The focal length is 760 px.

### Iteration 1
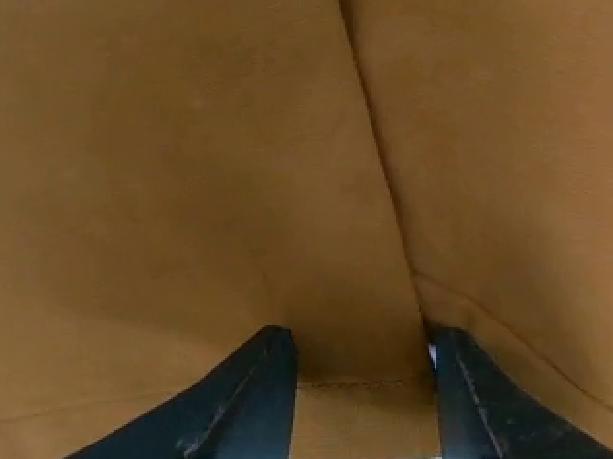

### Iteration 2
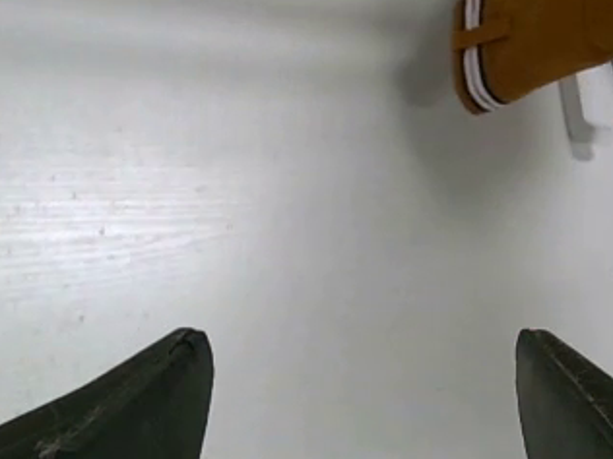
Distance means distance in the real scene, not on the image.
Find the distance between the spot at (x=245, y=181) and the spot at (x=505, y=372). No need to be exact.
238 millimeters

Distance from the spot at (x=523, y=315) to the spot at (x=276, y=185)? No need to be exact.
222 millimeters

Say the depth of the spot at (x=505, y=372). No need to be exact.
549 millimeters

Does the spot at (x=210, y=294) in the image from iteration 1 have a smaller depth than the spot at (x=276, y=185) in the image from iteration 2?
yes

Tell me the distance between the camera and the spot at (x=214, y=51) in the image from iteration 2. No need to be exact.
508 millimeters

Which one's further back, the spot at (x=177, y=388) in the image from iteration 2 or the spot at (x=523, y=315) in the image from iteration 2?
the spot at (x=523, y=315) in the image from iteration 2

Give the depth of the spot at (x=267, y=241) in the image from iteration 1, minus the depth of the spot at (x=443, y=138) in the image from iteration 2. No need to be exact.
-434 millimeters

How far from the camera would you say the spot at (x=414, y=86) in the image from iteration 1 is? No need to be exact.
131 millimeters

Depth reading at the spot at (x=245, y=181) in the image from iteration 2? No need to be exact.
492 millimeters

